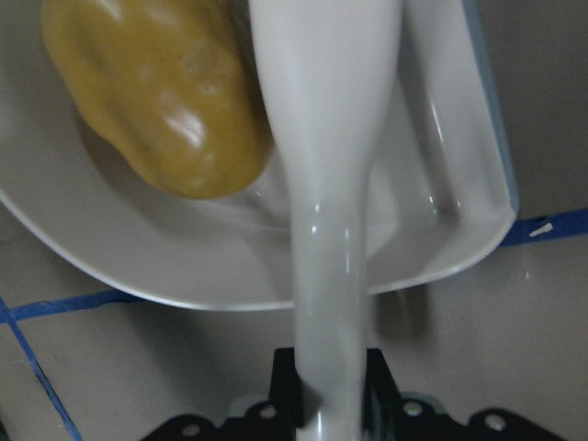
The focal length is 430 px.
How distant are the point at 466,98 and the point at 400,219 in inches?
1.98

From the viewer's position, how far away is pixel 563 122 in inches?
5.72

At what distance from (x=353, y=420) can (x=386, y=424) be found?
16 mm

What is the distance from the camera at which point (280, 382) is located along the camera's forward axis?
0.434 ft

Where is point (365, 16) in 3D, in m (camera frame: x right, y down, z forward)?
(0.018, -0.053, 0.110)

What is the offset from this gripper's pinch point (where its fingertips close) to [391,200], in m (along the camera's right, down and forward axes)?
(0.026, -0.066, 0.007)

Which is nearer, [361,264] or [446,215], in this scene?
[361,264]

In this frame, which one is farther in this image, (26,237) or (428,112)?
(26,237)

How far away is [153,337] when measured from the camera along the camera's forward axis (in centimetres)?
25.6

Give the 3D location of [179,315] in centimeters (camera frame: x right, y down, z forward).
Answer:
(-6.6, 5.3, 24.2)

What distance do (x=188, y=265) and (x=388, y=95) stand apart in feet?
0.327

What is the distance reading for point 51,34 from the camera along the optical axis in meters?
0.150

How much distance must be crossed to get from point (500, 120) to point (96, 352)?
27.0 centimetres

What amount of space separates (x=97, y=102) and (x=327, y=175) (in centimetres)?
9.1

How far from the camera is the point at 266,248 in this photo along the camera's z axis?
0.177 metres

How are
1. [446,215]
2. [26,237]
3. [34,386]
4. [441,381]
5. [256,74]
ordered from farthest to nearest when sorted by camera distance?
1. [34,386]
2. [26,237]
3. [441,381]
4. [446,215]
5. [256,74]

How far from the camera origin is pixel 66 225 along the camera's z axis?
0.535 ft

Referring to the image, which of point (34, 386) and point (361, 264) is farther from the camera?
point (34, 386)

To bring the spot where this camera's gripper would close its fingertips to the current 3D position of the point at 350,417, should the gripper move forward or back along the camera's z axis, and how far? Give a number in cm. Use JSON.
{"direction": "back", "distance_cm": 2.9}

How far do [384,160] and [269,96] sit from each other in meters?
0.060

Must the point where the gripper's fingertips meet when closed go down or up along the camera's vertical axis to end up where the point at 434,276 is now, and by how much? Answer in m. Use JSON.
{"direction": "up", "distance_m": 0.038}

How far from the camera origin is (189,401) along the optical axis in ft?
0.880

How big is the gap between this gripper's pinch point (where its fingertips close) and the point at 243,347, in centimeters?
8.6

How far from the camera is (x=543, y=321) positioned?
6.85 inches

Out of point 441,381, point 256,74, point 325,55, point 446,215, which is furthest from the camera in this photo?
point 441,381

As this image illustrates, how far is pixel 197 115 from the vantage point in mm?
140

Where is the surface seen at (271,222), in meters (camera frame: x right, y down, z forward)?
(-0.010, 0.000, 0.185)
